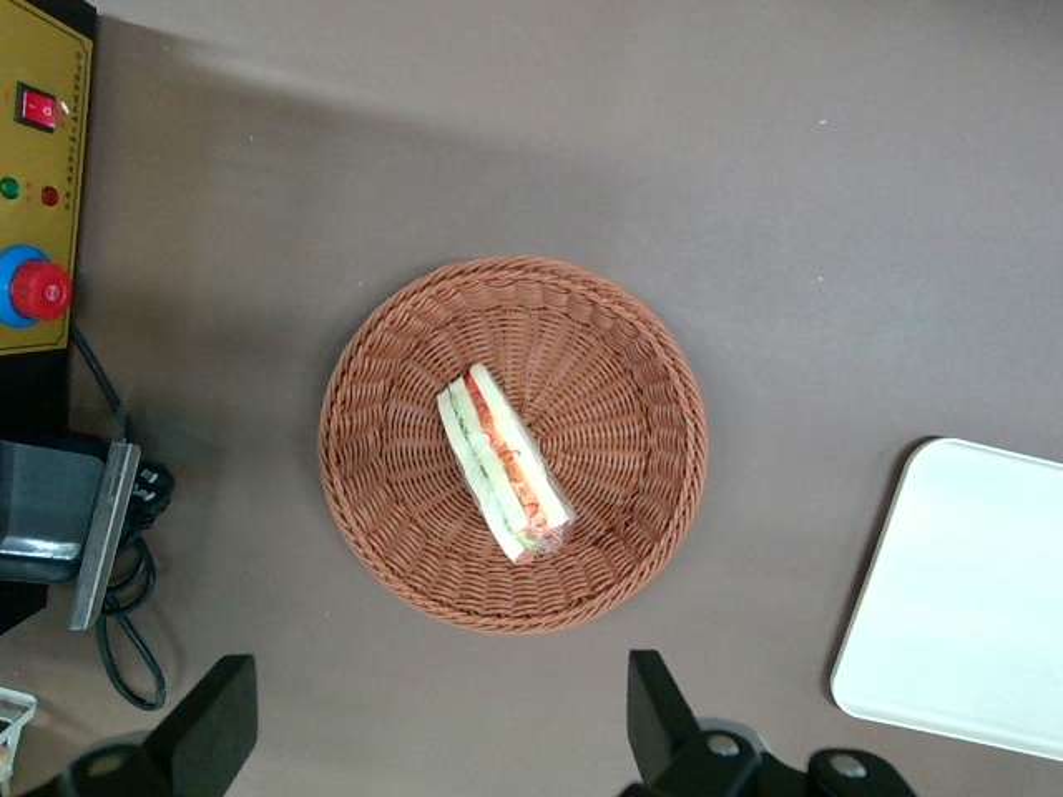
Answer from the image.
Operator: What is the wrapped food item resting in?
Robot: It is resting in a round woven wicker basket.
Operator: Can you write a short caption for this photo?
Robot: A wrapped sandwich sits in a wicker basket on a grey surface, seen from above with black gripper fingers at the bottom edge.
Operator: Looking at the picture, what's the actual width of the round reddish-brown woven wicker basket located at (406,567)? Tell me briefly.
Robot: Probably around 29.1 cm.
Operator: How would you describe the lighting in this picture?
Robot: Fairly even, with soft shadows
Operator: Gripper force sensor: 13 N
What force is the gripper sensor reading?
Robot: The gripper force sensor reads 13 N.
